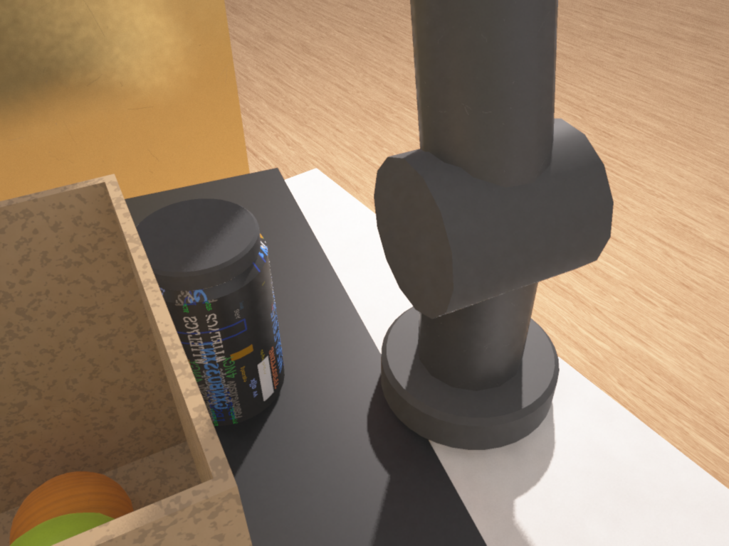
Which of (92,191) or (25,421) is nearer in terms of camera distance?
(92,191)

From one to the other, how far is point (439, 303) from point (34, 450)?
268 mm

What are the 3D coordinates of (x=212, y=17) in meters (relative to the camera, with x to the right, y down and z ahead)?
(-0.190, -0.320, 0.817)

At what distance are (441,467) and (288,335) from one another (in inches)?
6.84

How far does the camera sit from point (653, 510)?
0.425 m

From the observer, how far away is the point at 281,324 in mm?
560

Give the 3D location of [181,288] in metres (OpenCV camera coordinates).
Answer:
(-0.110, 0.009, 0.392)

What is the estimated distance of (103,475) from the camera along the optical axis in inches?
15.31

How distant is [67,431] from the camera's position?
41.1cm

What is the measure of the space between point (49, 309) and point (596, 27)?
358.2 cm

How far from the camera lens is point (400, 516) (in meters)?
0.423

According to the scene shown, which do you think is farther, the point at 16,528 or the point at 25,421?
the point at 25,421

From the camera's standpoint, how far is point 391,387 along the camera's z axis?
18.42 inches

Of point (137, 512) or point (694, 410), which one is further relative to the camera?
point (694, 410)

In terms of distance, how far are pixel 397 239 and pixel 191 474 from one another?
8.44 inches

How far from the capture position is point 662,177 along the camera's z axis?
2.276m

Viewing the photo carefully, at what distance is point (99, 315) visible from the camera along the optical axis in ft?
1.218
